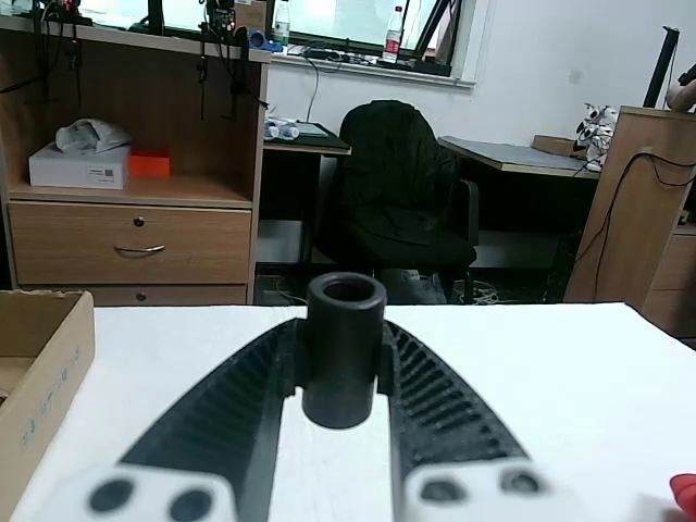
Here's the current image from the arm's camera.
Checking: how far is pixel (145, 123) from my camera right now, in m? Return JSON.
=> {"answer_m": 1.33}
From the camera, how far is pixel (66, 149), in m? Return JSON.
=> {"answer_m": 1.19}
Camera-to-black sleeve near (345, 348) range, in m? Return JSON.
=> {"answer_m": 0.12}
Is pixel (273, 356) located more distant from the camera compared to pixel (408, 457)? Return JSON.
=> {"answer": true}
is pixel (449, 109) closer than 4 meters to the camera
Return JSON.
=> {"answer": true}
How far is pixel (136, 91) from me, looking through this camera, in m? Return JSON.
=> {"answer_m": 1.29}
